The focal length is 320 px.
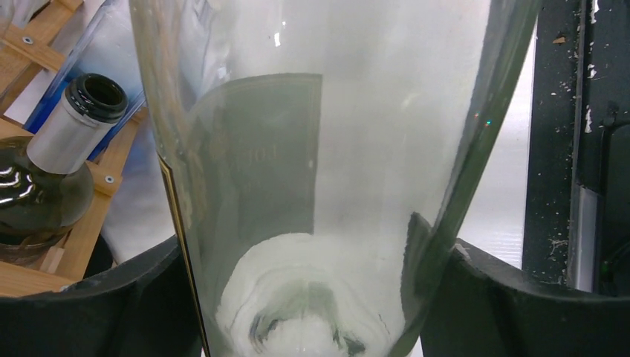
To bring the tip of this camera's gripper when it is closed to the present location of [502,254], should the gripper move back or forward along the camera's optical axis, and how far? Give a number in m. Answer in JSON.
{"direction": "forward", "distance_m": 0.103}

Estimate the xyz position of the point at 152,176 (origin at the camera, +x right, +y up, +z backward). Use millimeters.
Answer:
(-204, 3, -389)

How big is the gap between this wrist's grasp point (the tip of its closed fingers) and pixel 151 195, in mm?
322

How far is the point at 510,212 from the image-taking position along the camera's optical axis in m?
0.244

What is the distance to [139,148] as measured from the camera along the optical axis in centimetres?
38.7

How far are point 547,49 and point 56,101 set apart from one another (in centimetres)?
39.6

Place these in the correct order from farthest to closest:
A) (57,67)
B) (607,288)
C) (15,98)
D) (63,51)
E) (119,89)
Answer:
(63,51) → (57,67) → (15,98) → (119,89) → (607,288)

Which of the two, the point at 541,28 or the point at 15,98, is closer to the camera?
the point at 541,28

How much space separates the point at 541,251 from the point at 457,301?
198 mm

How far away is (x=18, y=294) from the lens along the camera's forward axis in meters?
0.207

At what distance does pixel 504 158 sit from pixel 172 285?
23.5 centimetres

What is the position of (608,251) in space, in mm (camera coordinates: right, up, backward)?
(195, -48, -215)

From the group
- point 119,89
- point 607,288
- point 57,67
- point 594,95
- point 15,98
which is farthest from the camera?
point 57,67

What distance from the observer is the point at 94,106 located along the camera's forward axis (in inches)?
6.77

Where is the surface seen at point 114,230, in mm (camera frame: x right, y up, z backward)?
(-285, -70, -440)

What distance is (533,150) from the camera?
23.2 cm

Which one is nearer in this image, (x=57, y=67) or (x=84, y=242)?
(x=84, y=242)

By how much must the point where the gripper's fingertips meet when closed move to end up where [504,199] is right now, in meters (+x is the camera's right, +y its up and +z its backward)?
(0.143, 0.003, -0.094)

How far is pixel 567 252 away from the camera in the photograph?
0.780 feet

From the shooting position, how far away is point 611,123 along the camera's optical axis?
20.7 cm

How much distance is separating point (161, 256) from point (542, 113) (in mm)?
253

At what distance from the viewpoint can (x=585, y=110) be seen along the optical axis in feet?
0.701

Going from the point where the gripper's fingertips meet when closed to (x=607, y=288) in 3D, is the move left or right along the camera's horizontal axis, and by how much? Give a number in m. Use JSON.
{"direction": "right", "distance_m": 0.062}

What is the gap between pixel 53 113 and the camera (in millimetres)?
178

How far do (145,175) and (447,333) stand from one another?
391mm

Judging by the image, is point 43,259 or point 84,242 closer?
point 43,259

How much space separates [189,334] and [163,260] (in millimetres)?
27
